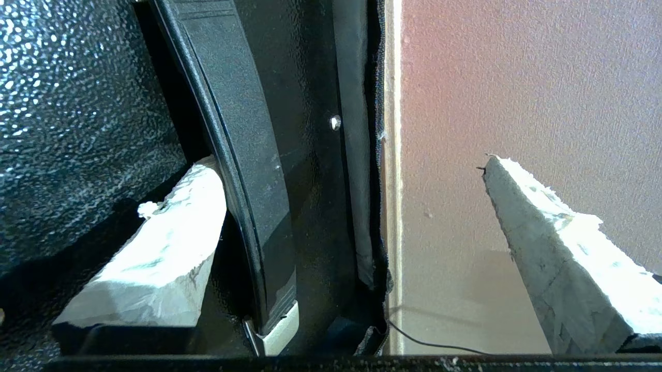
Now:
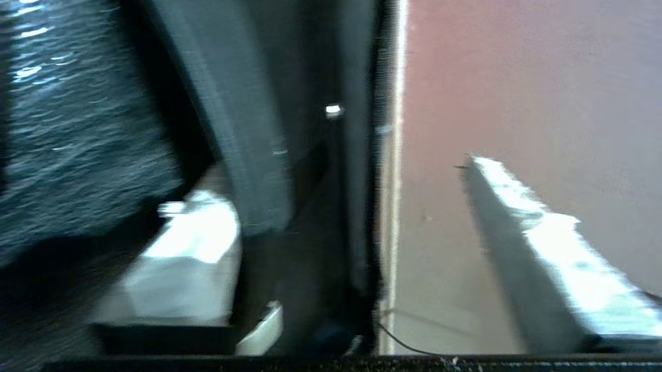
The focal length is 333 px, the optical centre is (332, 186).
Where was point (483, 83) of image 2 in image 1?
[475, 87]
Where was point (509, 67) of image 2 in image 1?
[497, 72]
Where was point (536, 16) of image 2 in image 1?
[518, 26]
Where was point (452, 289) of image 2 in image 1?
[458, 282]
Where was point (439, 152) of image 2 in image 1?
[437, 153]
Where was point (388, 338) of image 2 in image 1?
[397, 334]
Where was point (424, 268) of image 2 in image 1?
[430, 264]
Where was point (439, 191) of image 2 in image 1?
[440, 189]
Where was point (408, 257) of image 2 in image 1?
[413, 254]
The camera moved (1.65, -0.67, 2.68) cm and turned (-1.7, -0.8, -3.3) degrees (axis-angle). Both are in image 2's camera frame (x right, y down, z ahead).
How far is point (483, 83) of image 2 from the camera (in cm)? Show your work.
Match in image 1: (475, 87)
Lens distortion: small
Without the rotation = (475, 87) rotated by (1.7, 0.8, 3.3) degrees = (488, 84)
Disparity in x = 488 - 483 = 5 px, too small to triangulate
Depth: about 32.3 cm
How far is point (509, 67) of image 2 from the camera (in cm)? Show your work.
Match in image 1: (497, 72)
Lens distortion: small
Without the rotation = (497, 72) rotated by (1.7, 0.8, 3.3) degrees = (511, 70)
Disparity in y = 70 - 67 = 3 px, too small to triangulate
Depth: about 30.3 cm
